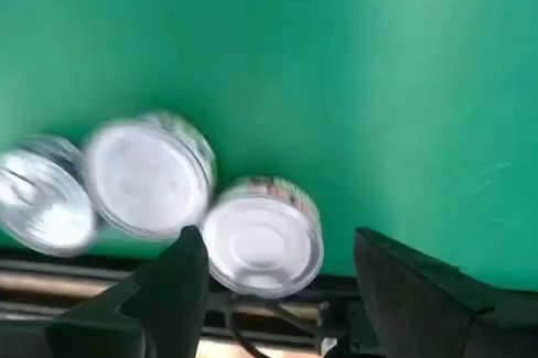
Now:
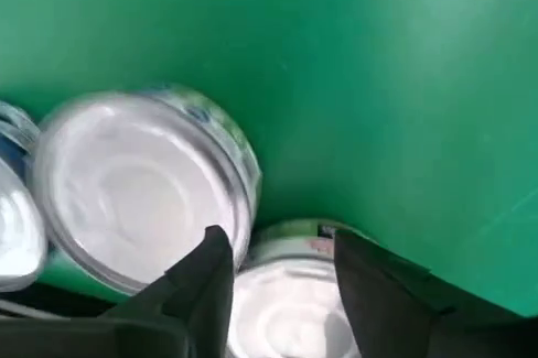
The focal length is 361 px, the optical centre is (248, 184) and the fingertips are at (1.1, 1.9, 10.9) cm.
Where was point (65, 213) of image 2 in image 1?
[104, 198]
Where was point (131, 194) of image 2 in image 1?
[141, 180]
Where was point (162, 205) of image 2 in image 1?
[159, 183]
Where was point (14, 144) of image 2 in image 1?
[70, 163]
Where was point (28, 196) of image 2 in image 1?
[82, 193]
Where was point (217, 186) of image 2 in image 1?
[188, 169]
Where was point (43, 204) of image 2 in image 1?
[91, 195]
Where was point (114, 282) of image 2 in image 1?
[139, 234]
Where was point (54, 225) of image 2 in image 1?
[99, 206]
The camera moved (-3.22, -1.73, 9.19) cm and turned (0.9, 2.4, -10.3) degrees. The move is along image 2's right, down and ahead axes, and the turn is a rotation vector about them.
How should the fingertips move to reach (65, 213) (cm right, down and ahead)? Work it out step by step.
In image 1: (104, 198)
Lens distortion: small
With the camera's turn undone = (104, 198) rotated by (-0.9, -2.4, 10.3) degrees = (86, 176)
Shift in y = 176 - 213 = -37 px
Pixels from centre = 176 - 184 = -8 px
Depth = (focal length * move down - pixels from centre * move ahead) / shift = (361 * (-1.73) - (-8) * 9.19) / (-37) = (-624.53 - (-73.52)) / (-37) = -551.01 / (-37) = 14.9 cm
Right of the camera = (x - centre x) * depth / focal length = (65 - 248) * 14.9 / 361 = -7.6 cm
Down from the camera = (y - centre y) * depth / focal length = (213 - 184) * 14.9 / 361 = 1.2 cm
From the fingertips = (right, down, depth) - fingertips = (-7.6, 1.2, 14.9) - (1.1, 1.9, 10.9) = (-8.7, -0.7, 4.0) cm
Between the fingers? no
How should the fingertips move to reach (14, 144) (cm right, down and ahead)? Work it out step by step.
In image 1: (70, 163)
Lens distortion: small
With the camera's turn undone = (70, 163) rotated by (-0.9, -2.4, 10.3) degrees = (57, 135)
Shift in x = 57 - 14 = 43 px
Pixels from centre = 57 - 248 = -191 px
Depth = (focal length * move right - pixels from centre * move ahead) / shift = (361 * (-3.22) - (-191) * 9.19) / 43 = (-1162.42 - (-1755.29)) / 43 = 592.87 / 43 = 13.8 cm
Right of the camera = (x - centre x) * depth / focal length = (14 - 248) * 13.8 / 361 = -8.9 cm
Down from the camera = (y - centre y) * depth / focal length = (144 - 184) * 13.8 / 361 = -1.5 cm
From the fingertips = (right, down, depth) - fingertips = (-8.9, -1.5, 13.8) - (1.1, 1.9, 10.9) = (-10.0, -3.4, 2.9) cm
Between the fingers? no
